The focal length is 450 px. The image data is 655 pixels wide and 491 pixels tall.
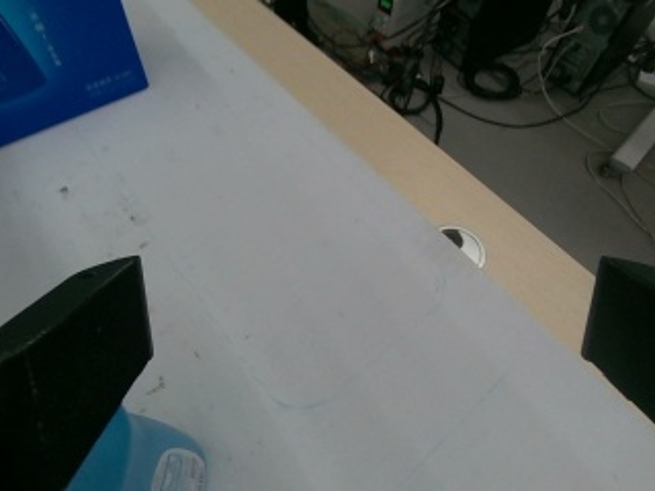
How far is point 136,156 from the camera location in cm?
43.4

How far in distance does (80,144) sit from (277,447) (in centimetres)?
34.7

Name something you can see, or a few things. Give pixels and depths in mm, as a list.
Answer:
- box (5, 70): 383 mm

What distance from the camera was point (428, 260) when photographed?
38.6 centimetres

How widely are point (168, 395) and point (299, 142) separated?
0.876 ft

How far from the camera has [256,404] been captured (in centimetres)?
31.7

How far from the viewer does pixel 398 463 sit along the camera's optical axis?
0.986ft

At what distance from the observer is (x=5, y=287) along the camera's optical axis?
1.162ft

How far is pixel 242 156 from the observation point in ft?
1.441

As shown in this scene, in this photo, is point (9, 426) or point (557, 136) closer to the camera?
point (9, 426)

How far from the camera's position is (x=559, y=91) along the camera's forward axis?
5.421 feet

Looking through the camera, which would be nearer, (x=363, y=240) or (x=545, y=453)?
(x=545, y=453)

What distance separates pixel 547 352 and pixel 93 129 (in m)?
0.469

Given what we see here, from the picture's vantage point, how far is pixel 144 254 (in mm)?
376

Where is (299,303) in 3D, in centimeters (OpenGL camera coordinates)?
(-2.2, -4.7, -35.9)

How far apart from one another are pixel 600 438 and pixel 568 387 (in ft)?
0.125

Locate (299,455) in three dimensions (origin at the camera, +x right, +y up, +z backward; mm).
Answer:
(-19, -142, -300)

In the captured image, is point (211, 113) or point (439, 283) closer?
point (439, 283)
